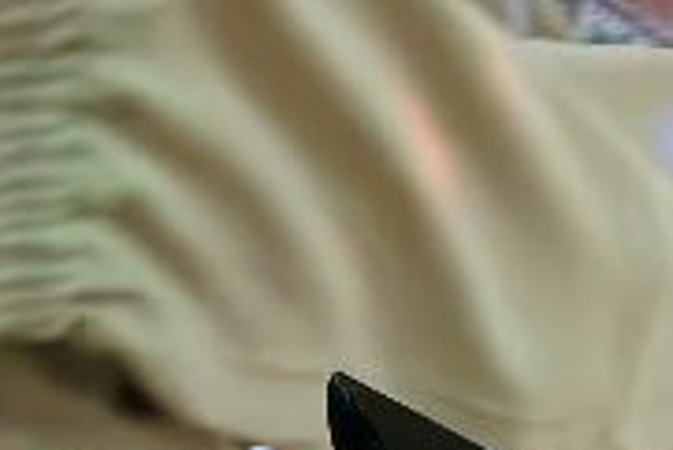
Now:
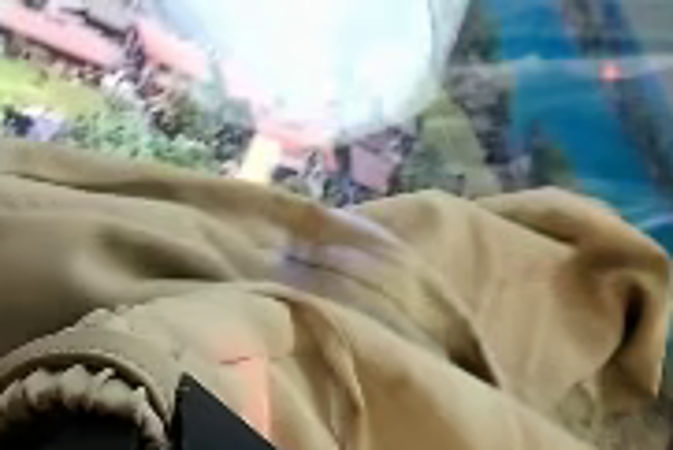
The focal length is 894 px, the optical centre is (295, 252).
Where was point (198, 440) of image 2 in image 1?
on the gripper
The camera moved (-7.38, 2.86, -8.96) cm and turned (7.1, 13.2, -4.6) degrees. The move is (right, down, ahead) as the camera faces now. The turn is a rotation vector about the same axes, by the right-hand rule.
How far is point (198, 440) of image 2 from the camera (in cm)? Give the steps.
In image 1: it moves with the camera, so can't triangulate
Depth by eye ≈ 13.0 cm
